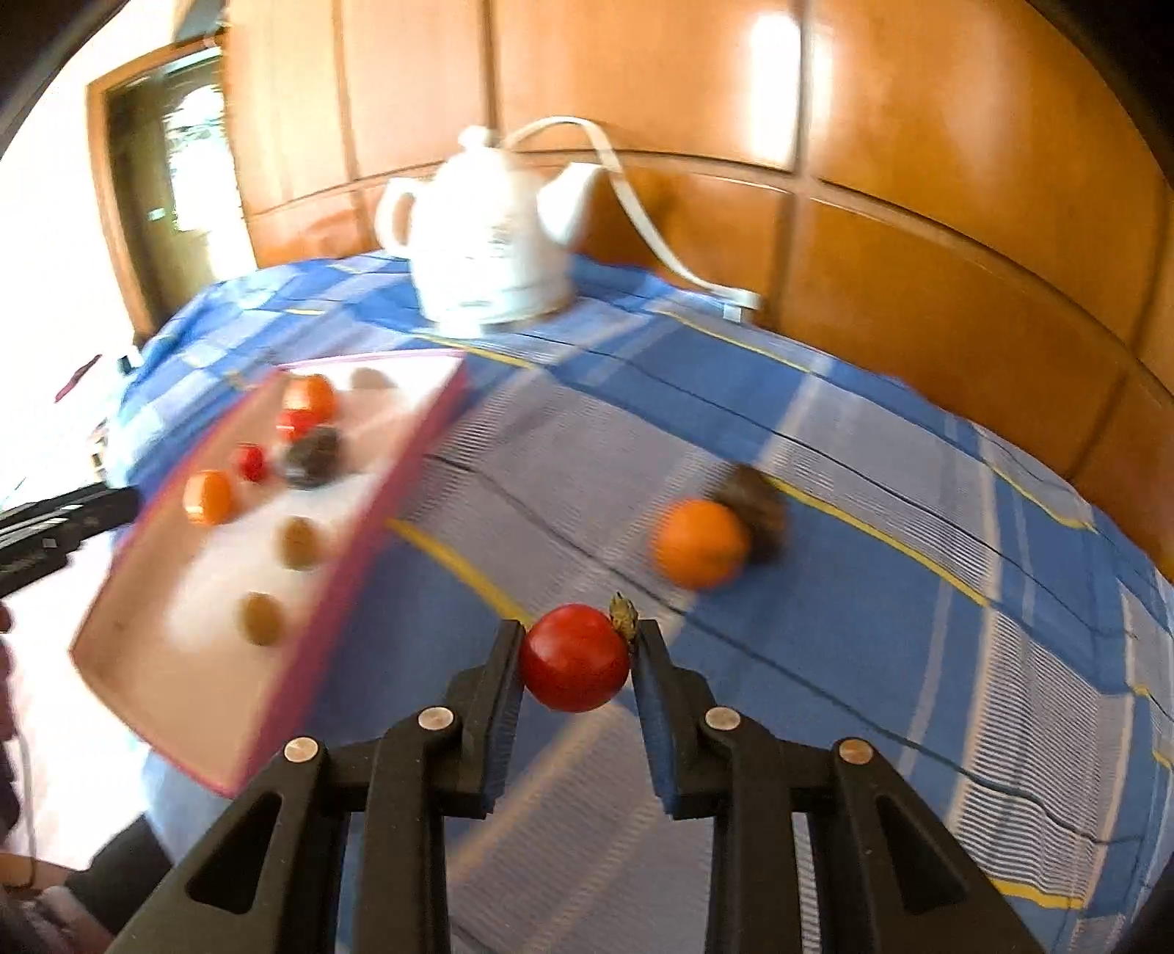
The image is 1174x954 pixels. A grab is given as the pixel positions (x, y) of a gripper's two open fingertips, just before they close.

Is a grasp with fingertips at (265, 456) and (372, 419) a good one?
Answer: No

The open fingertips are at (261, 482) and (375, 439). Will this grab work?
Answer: Yes

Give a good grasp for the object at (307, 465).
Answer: [[261, 503], [373, 433]]

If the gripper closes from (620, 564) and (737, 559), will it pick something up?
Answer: No

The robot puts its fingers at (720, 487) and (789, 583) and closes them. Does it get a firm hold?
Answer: Yes

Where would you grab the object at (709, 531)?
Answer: [[685, 498], [742, 598]]

